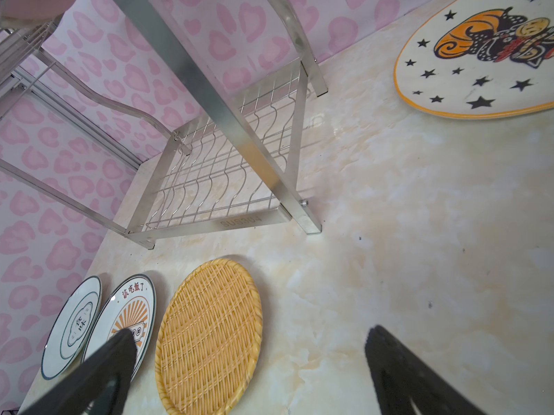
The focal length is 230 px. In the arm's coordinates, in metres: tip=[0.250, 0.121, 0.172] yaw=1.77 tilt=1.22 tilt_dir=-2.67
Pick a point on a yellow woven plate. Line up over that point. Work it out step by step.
Yellow woven plate: at (211, 330)
Where the gripper would land: (363, 376)
Error right in the image ~ -0.176 m
Error up in the image ~ 0.052 m
Image right, in the arm's axes = (cos(yaw), sin(yaw)) = (cos(1.77), sin(1.77)) = (-0.198, 0.980)
Image up, in the arm's axes = (-sin(yaw), cos(yaw)) = (-0.980, -0.198)
Move = error right * image right + error up * image up = -0.176 * (-0.198, 0.980) + 0.052 * (-0.980, -0.198) = (-0.016, -0.183) m
Target = tip + move = (0.250, 0.121) + (-0.016, -0.183) = (0.234, -0.062) m
Length of the move = sqrt((-0.016)**2 + (-0.183)**2) = 0.184 m
Already lined up (within 0.02 m)? 0.184 >= 0.02, so no
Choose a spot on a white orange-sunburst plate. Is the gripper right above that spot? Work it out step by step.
White orange-sunburst plate: at (127, 312)
Where the gripper would land: (363, 376)
Error right in the image ~ -0.400 m
Error up in the image ~ 0.108 m
Image right, in the arm's axes = (cos(yaw), sin(yaw)) = (cos(1.77), sin(1.77)) = (-0.198, 0.980)
Image up, in the arm's axes = (-sin(yaw), cos(yaw)) = (-0.980, -0.198)
Move = error right * image right + error up * image up = -0.400 * (-0.198, 0.980) + 0.108 * (-0.980, -0.198) = (-0.027, -0.413) m
Target = tip + move = (0.250, 0.121) + (-0.027, -0.413) = (0.223, -0.292) m
Length of the move = sqrt((-0.027)**2 + (-0.413)**2) = 0.414 m
Lined up (within 0.02 m)? 0.414 >= 0.02, so no
